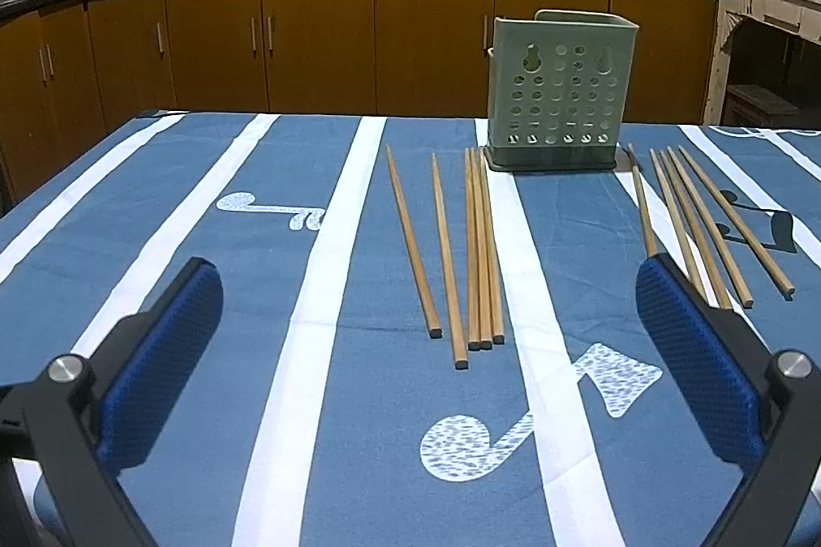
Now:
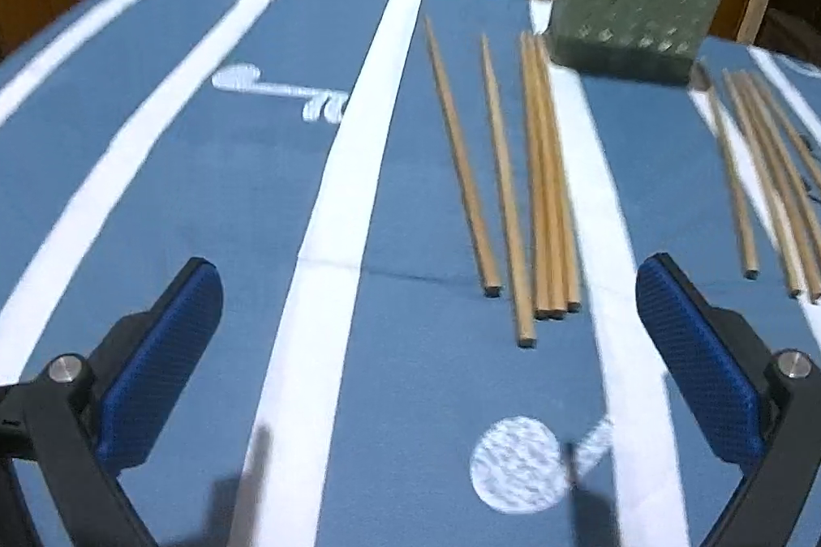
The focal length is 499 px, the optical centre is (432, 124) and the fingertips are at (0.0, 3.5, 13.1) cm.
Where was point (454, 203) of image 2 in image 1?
[407, 278]
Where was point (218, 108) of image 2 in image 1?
[223, 224]
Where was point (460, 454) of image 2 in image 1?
[412, 443]
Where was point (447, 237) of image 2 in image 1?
[402, 301]
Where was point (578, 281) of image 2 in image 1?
[503, 323]
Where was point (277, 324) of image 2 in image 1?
[275, 365]
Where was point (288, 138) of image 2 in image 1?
[279, 243]
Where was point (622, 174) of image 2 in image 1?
[547, 245]
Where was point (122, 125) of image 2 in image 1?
[147, 239]
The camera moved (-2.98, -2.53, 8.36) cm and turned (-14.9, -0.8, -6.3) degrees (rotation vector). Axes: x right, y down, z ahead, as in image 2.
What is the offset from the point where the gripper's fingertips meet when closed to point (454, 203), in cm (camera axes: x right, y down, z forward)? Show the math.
In image 1: (407, 278)
Lens distortion: too large to triangulate
Depth ≈ 25.2 cm
Right of the camera = (x - centre x) · depth / focal length = (454 - 432) · 25.2 / 499 = 1.1 cm
Down from the camera = (y - centre y) · depth / focal length = (203 - 124) · 25.2 / 499 = 4.0 cm
From the fingertips = (right, down, depth) - fingertips = (1.1, 4.0, 25.2) - (0.0, 3.5, 13.1) = (1.1, 0.5, 12.1) cm
Between the fingers? no
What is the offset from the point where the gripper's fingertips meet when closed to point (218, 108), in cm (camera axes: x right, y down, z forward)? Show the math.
In image 1: (223, 224)
Lens distortion: too large to triangulate
Depth ≈ 29.4 cm
Right of the camera ≈ -13.5 cm
Down from the camera ≈ -1.0 cm
From the fingertips = (right, down, depth) - fingertips = (-13.5, -1.0, 29.4) - (0.0, 3.5, 13.1) = (-13.5, -4.5, 16.3) cm
Between the fingers? no
